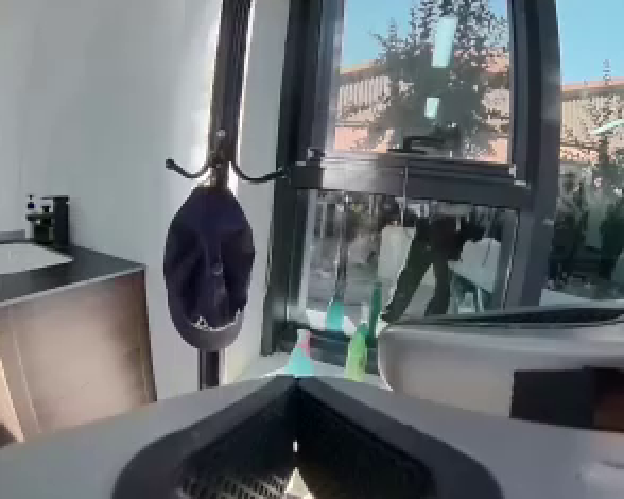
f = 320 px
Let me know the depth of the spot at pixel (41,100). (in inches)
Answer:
36.8
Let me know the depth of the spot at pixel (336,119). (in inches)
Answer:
37.8
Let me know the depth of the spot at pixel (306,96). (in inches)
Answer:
37.1
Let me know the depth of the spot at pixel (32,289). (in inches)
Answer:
22.4
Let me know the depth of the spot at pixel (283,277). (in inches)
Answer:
42.8
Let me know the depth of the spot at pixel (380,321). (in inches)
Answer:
44.4
